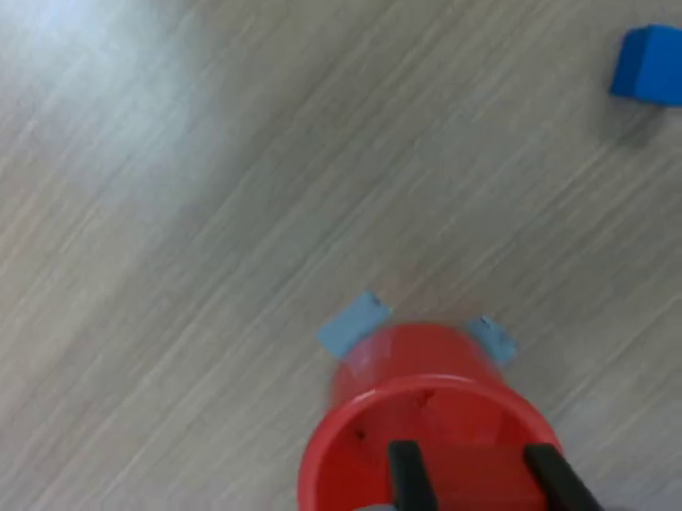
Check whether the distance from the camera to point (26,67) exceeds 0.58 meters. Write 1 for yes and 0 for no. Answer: 0
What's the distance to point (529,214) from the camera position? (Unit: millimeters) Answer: 277 millimeters
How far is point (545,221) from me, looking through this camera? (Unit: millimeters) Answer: 278 millimeters
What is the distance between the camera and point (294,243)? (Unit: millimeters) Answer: 284 millimeters
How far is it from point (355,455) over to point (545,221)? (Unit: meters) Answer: 0.130 meters
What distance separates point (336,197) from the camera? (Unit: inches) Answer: 10.9 inches
